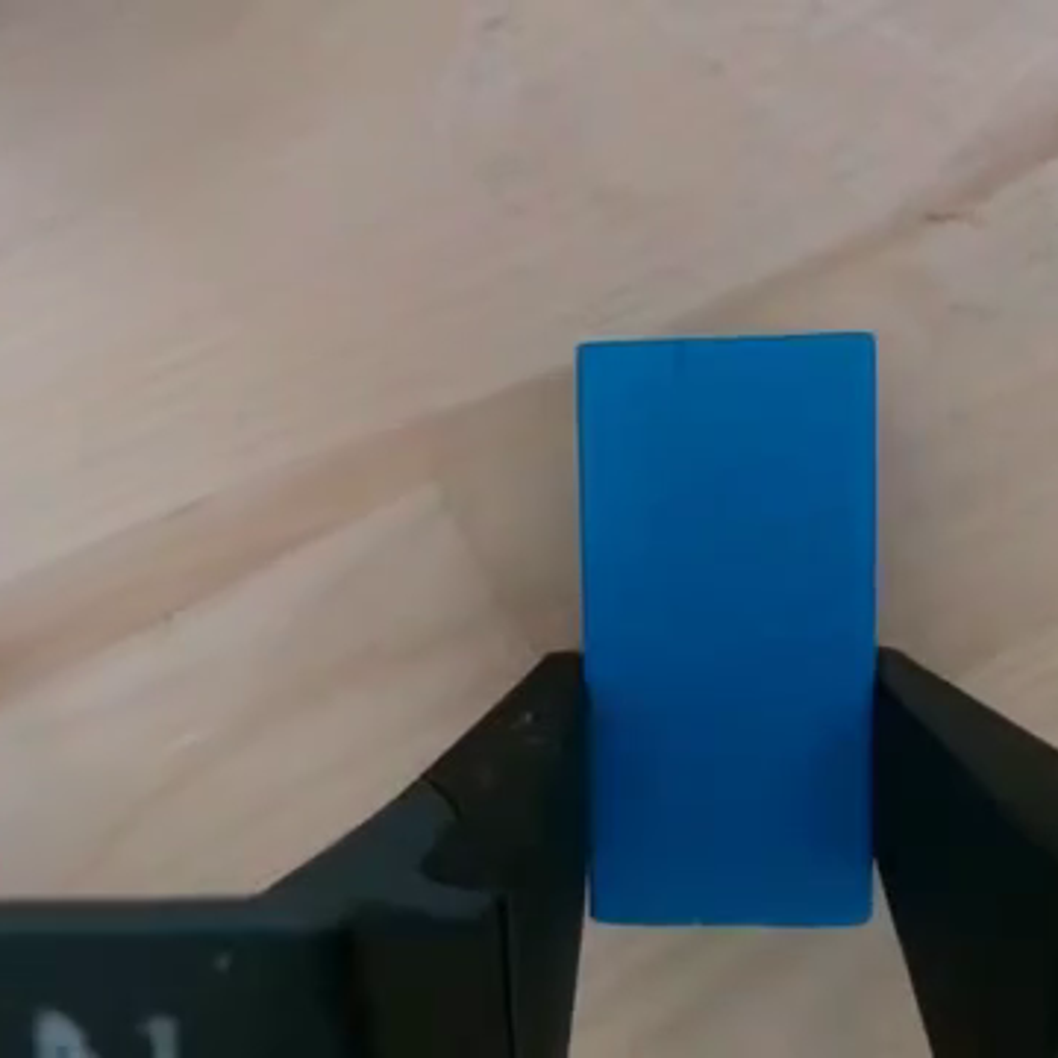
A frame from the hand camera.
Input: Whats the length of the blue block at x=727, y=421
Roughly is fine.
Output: About 5 centimetres
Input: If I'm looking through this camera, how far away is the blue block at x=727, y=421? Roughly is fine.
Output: About 8 centimetres
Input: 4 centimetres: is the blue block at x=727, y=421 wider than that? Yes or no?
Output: No
